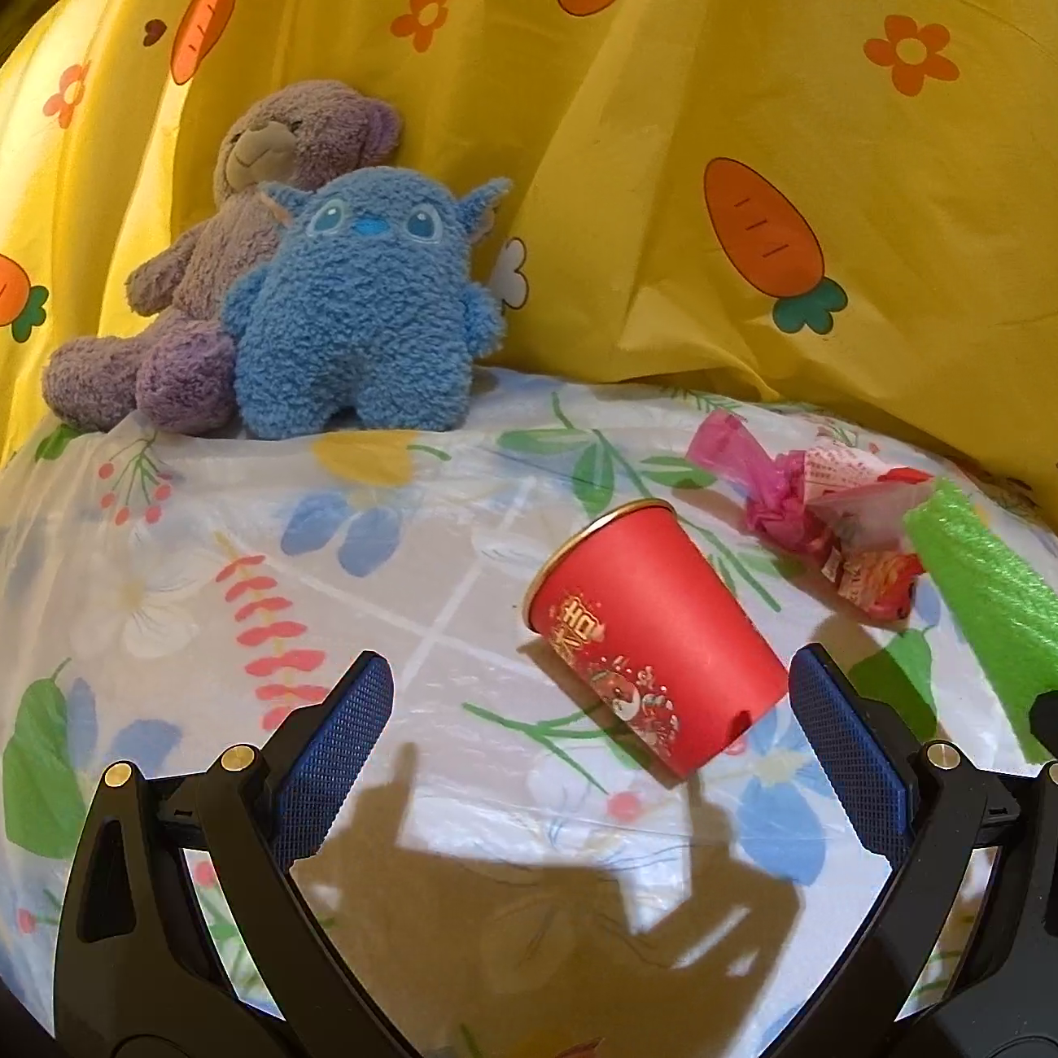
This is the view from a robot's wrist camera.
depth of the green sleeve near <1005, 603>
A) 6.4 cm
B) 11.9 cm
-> B
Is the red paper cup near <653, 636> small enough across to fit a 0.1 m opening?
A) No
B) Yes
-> B
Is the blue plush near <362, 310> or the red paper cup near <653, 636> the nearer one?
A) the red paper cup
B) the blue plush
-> A
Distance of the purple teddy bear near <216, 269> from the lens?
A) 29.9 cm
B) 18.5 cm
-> A
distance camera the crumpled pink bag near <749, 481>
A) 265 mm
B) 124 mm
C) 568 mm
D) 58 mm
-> A
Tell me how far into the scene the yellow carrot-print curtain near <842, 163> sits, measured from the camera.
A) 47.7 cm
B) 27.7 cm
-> B
